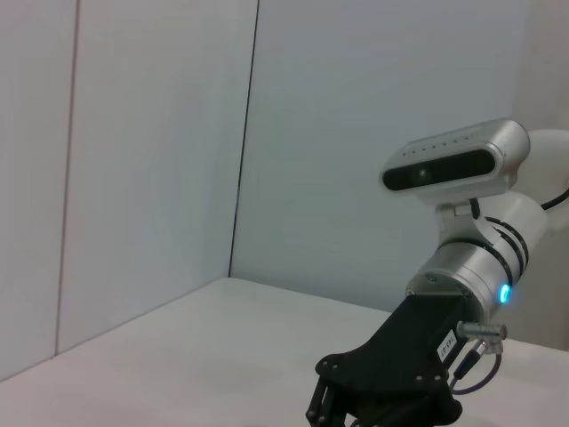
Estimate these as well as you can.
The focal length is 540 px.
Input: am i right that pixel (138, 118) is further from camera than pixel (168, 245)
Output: No
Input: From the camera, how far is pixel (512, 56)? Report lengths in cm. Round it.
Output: 79 cm
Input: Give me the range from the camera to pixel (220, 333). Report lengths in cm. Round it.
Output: 66 cm
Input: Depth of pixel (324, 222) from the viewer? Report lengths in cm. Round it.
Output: 88 cm
